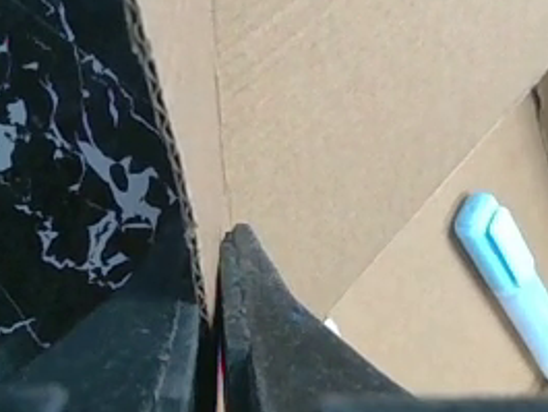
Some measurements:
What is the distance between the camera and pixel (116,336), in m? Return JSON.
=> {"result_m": 0.093}
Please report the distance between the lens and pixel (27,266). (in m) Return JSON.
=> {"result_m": 0.263}
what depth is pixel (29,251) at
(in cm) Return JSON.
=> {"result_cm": 26.4}
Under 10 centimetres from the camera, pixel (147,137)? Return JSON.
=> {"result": false}
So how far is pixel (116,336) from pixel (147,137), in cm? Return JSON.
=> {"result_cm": 21.1}
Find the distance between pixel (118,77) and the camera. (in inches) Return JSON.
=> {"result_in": 11.5}
